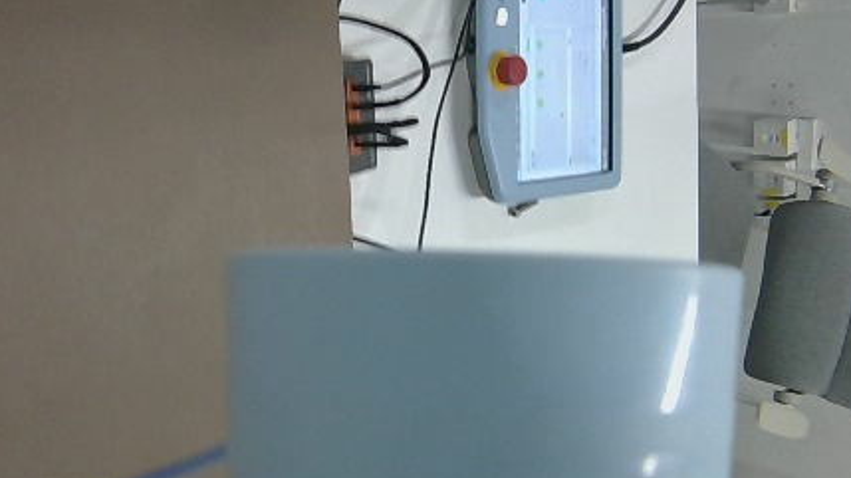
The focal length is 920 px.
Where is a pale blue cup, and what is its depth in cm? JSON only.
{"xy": [481, 443], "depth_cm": 11.4}
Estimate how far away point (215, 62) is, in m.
0.537
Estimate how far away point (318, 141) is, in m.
0.595
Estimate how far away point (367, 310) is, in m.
0.119
